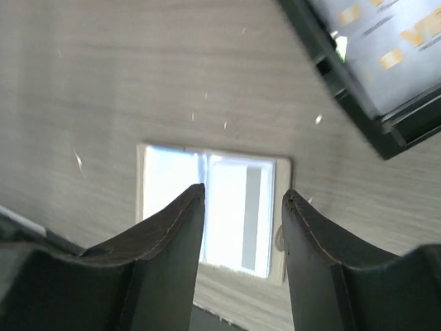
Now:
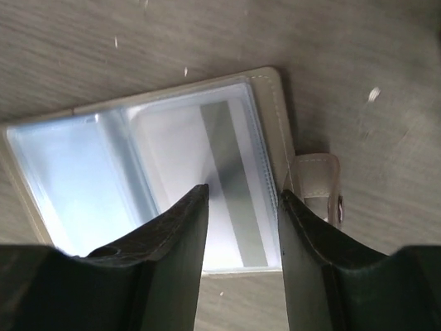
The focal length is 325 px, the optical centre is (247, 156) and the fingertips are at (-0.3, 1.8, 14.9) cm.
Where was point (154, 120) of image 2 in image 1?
[222, 166]
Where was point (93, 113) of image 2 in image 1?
[194, 152]
